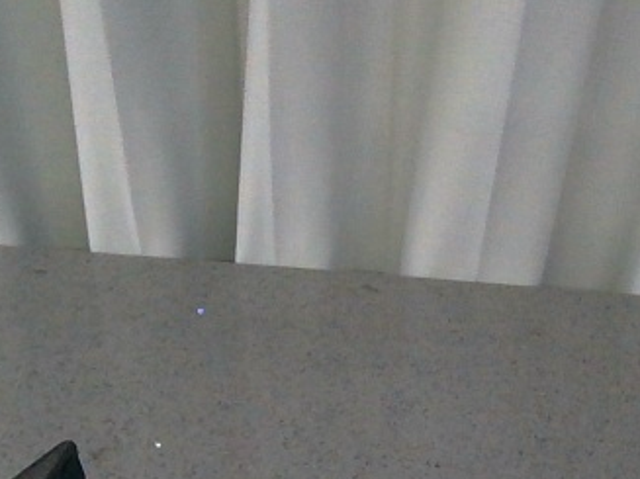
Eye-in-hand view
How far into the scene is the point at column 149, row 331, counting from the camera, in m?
About 0.606 meters from the camera.
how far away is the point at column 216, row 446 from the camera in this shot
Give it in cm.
About 48.6 centimeters from the camera.
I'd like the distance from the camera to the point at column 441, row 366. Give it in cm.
That's 57.2 centimeters.
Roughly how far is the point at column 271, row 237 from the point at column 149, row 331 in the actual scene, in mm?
Just about 141 millimeters.
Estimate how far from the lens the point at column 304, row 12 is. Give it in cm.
About 57.5 centimeters from the camera.
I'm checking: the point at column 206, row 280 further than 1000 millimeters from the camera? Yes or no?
No.
